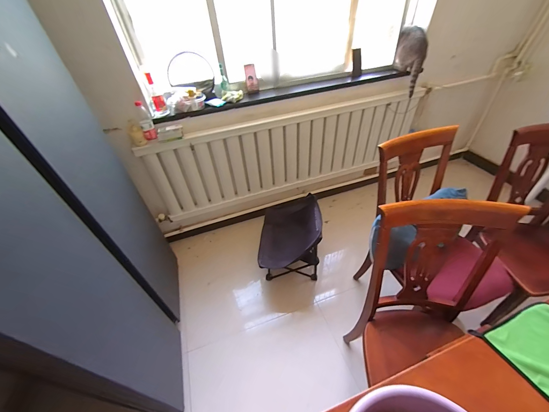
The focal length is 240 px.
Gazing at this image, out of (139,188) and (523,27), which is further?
(523,27)

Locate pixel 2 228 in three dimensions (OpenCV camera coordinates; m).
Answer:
(-0.562, 0.047, 0.494)

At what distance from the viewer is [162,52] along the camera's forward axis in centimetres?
128.0

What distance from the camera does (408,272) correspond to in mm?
884

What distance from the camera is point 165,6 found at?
124.4 cm

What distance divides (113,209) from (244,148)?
0.78 meters

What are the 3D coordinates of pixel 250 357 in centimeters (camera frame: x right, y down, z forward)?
(-13.5, 85.8, 134.7)

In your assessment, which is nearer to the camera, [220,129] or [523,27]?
[220,129]

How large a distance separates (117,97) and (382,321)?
4.983 feet

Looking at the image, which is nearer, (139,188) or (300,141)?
(139,188)

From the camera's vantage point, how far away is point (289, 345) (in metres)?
1.36

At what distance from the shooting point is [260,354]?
135.9 centimetres

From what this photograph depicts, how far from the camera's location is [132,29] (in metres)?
1.14

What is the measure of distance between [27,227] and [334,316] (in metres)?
1.36

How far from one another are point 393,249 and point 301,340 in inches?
29.40

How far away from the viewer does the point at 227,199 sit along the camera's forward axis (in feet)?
5.62

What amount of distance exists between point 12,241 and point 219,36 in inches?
48.48

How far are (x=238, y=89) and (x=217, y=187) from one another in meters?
0.63

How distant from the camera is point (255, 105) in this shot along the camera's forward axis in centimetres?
142.9

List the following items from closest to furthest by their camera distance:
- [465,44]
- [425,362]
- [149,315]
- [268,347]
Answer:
[425,362] < [149,315] < [268,347] < [465,44]

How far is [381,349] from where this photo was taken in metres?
0.89

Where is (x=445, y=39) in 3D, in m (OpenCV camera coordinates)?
(1.073, -1.046, 1.498)

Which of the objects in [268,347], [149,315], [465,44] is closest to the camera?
[149,315]
